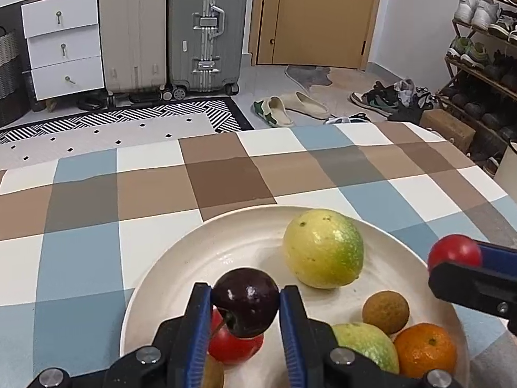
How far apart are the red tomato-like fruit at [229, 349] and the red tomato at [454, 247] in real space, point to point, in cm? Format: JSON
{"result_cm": 12.2}
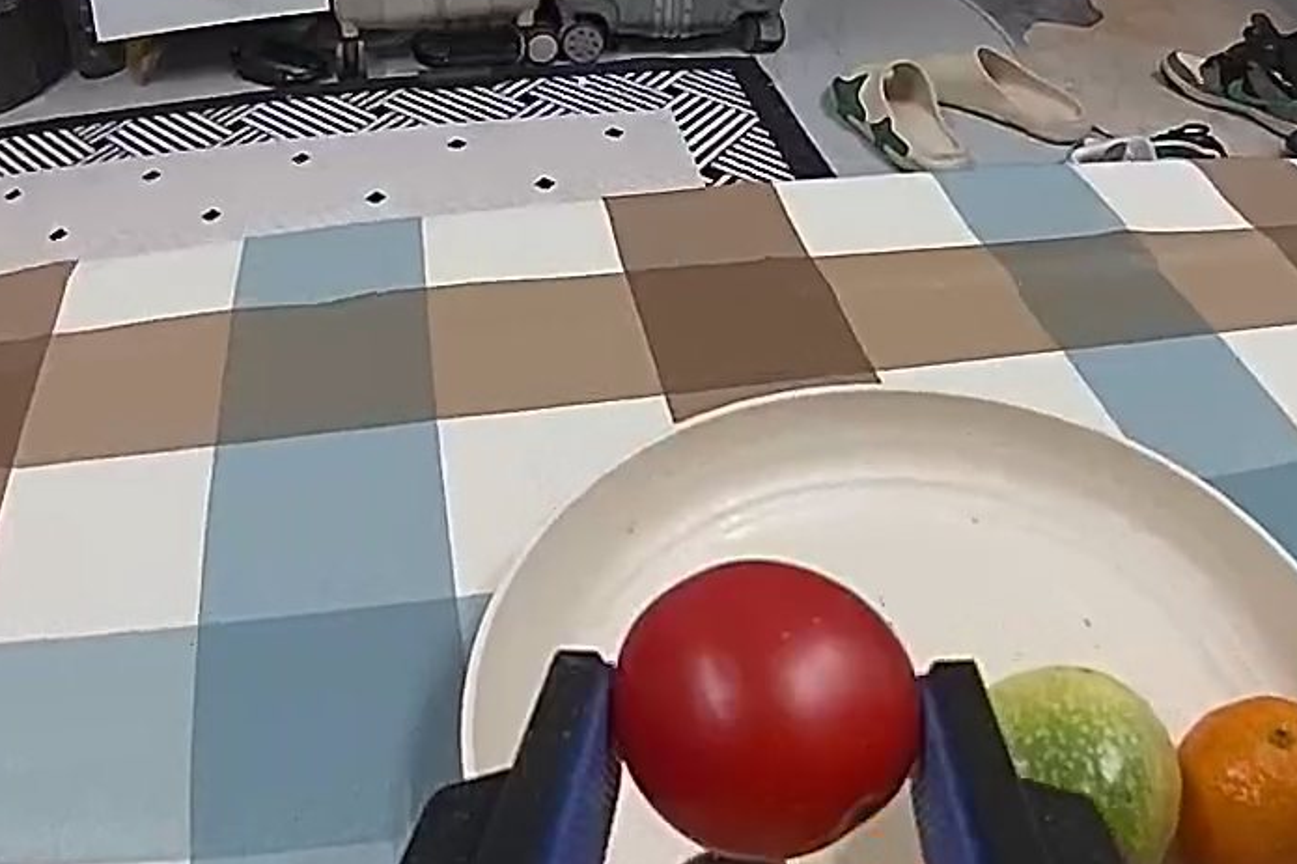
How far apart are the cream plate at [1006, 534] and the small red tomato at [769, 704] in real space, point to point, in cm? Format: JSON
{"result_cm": 19.9}
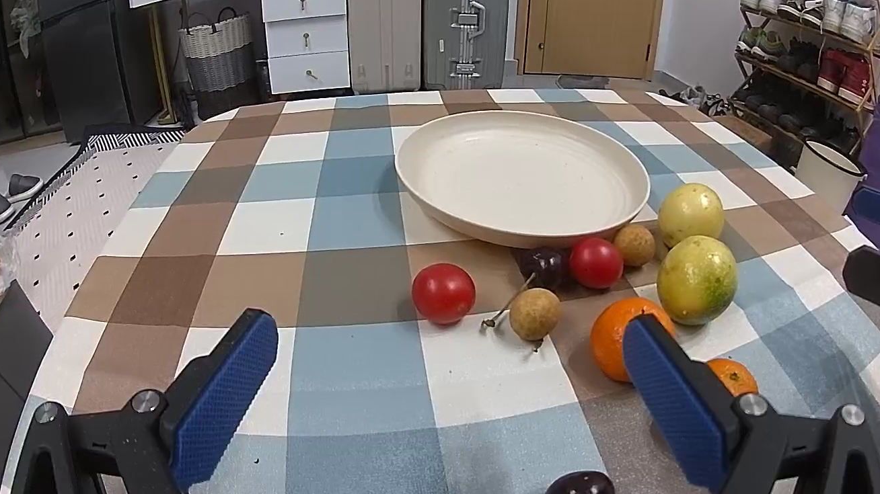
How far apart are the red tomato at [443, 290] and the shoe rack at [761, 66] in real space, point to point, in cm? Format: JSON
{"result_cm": 189.1}
